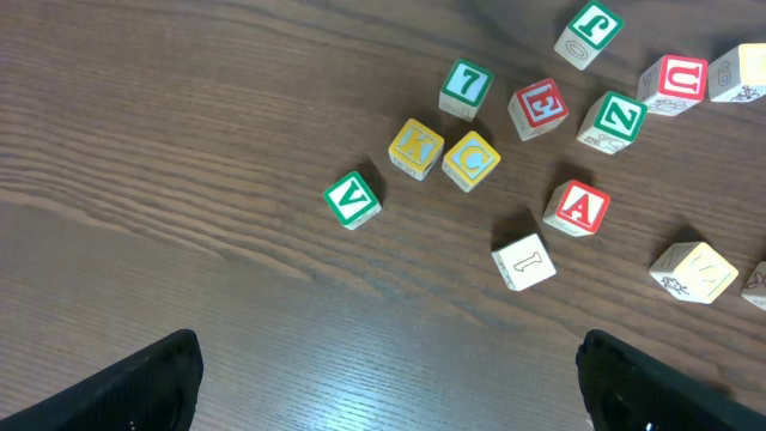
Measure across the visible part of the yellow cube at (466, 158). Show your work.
Physical span ≈ 3.0 cm
Edges: (454, 146), (485, 176)
Span in pixels = √((485 - 454)² + (176 - 146)²) = 43 px
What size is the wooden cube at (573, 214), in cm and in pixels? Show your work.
Physical span ≈ 3.4 cm
Edges: (566, 231), (587, 186)
Span in pixels = √((587 - 566)² + (231 - 186)²) = 50 px
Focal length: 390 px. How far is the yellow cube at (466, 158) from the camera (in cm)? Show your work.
Distance from the camera = focal length · physical span / span in pixels = 390 · 3.0 / 43 = 27.2 cm
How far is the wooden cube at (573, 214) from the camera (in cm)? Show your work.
Distance from the camera = focal length · physical span / span in pixels = 390 · 3.4 / 50 = 26.5 cm
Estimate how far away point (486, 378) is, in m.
0.283
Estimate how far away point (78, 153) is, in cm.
33.3
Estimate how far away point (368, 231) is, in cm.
30.3
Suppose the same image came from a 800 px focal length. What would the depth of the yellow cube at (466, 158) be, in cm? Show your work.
Distance from the camera = focal length · physical span / span in pixels = 800 · 3.0 / 43 = 55.8 cm
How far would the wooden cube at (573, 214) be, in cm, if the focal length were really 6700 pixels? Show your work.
Distance from the camera = focal length · physical span / span in pixels = 6700 · 3.4 / 50 = 455.6 cm
